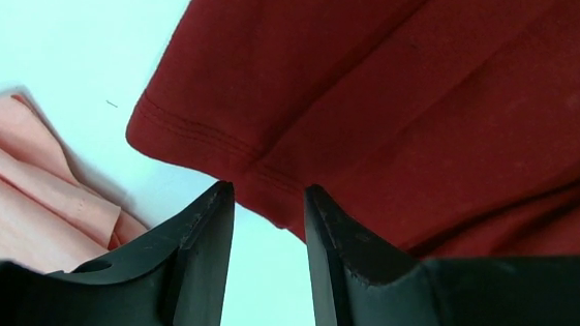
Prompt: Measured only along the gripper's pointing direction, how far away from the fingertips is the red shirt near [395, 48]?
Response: 2.6 cm

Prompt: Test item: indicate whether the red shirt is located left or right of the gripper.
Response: right

